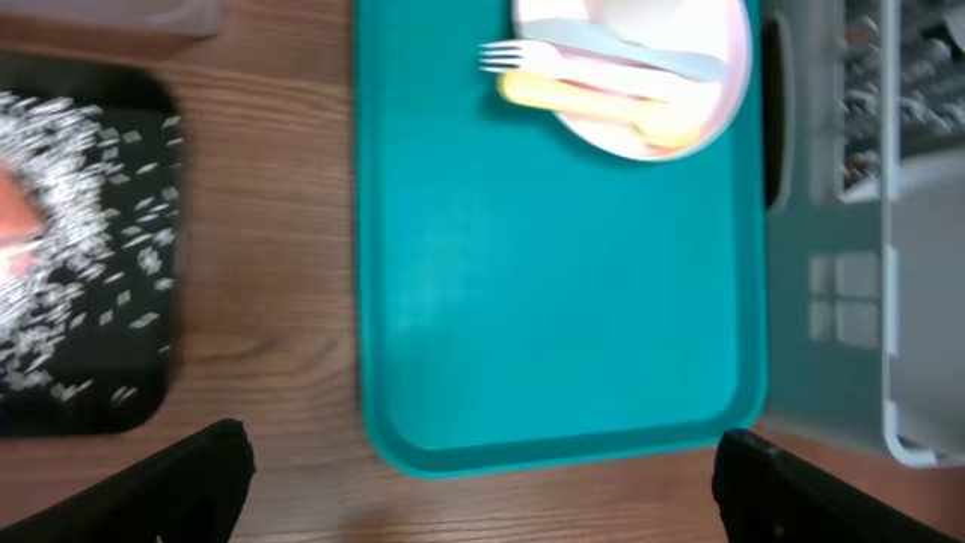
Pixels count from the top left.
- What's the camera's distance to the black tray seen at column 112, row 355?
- 0.273 m.
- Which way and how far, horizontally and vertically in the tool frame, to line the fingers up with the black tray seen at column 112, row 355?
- Left by 0.209 m, down by 0.090 m.
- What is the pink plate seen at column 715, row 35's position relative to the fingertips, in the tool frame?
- Right by 0.178 m, up by 0.072 m, forward by 0.347 m.
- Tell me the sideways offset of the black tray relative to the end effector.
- Left by 0.209 m.
